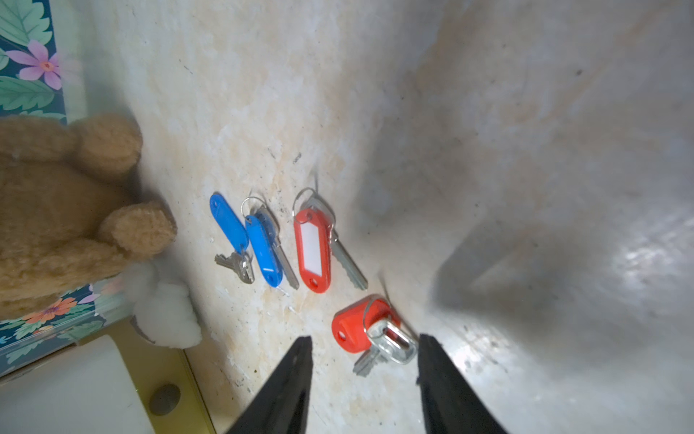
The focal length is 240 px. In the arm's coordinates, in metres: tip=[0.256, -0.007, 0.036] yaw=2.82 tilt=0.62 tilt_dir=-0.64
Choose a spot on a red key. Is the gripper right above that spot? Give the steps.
Red key: pixel (353, 331)
Spot straight below the gripper: (393, 307)
Gap right in the image ≈ -0.022 m
Gap up in the image ≈ -0.022 m
Image right, in the arm's axes = (cos(yaw), sin(yaw)) = (cos(2.82), sin(2.82)) = (-0.949, 0.316)
Image up, in the arm's axes = (-sin(yaw), cos(yaw)) = (-0.316, -0.949)
Move = gap right × image right + gap up × image up = -0.022 × (-0.949, 0.316) + (-0.022) × (-0.316, -0.949) = (0.028, 0.014) m
Goal = tip + move = (0.256, -0.007) + (0.028, 0.014) = (0.284, 0.007) m
Distance to move = √(0.028² + 0.014²) = 0.031 m
Lined up (within 0.02 m)? 0.031 ≥ 0.02, so no
